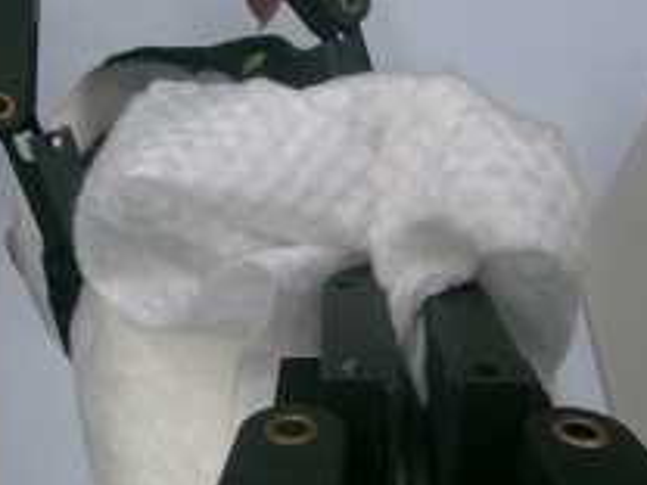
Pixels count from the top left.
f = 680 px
Q1. depth of the white wet wipe near column 321, row 194
(Unit: millimeters) Just the number.
A1. 97

Q2. Q: distance between the spot at column 471, row 122 and the white wet wipe near column 321, row 194, in millimeters? Just the number.
A2. 24

Q3. Please report the distance between the lens and the spot at column 471, row 122. (Unit: millimeters) Just the number.
A3. 97

Q4. distance from camera to the spot at column 377, row 253, in millimeters? Just the number.
A4. 100

Q5. How long would a straight line from the spot at column 377, row 253 to the spot at column 477, row 318 be, in millimeters? Just the number.
A5. 19

